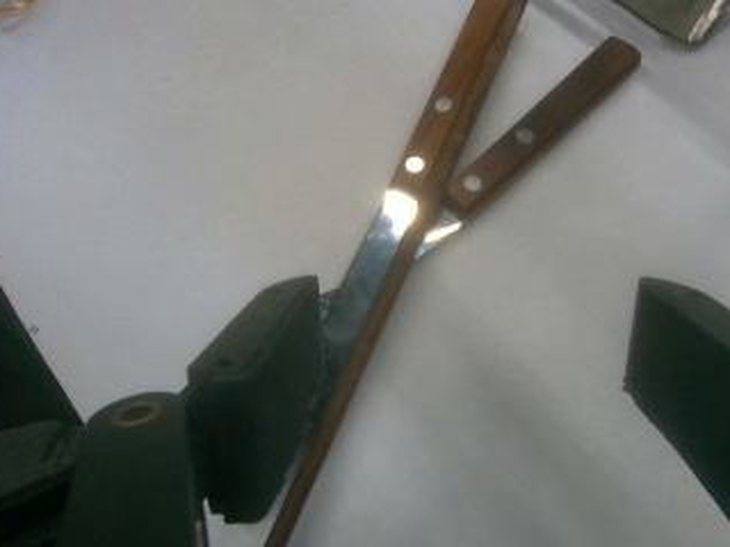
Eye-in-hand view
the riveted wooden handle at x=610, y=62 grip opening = 14 millimeters.
